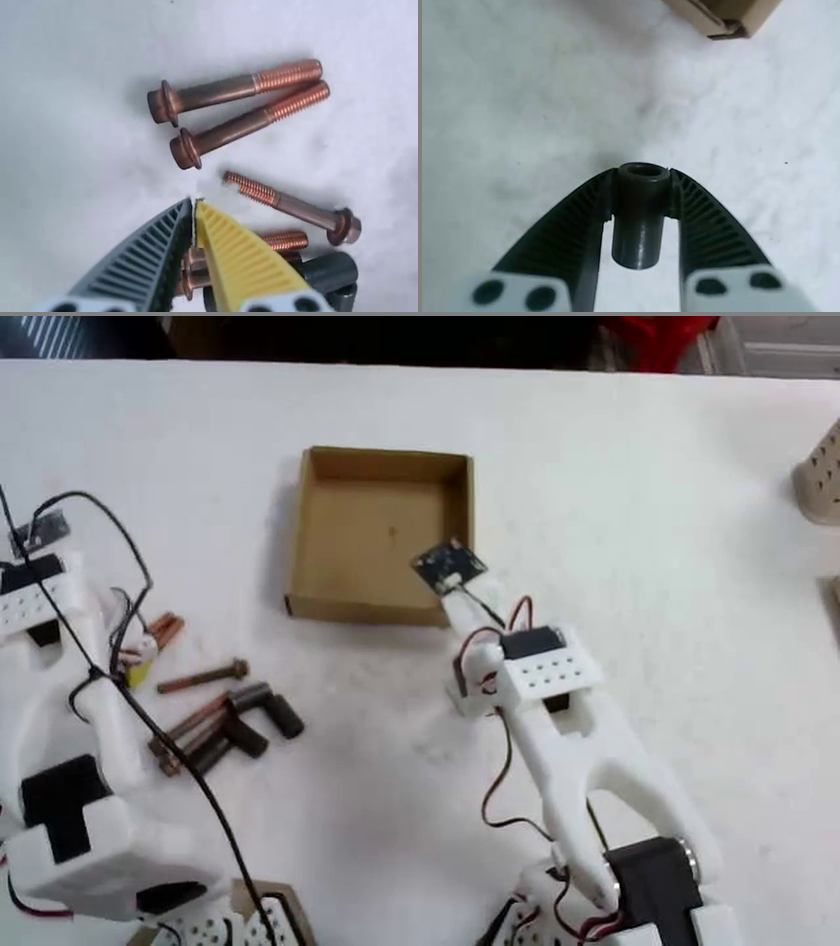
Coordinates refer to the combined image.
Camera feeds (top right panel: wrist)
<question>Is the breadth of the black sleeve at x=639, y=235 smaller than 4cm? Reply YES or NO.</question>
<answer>YES</answer>
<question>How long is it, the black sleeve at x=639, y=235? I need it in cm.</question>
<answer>approx. 4.0cm</answer>
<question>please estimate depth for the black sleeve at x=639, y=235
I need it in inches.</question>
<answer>approx. 4.7in</answer>
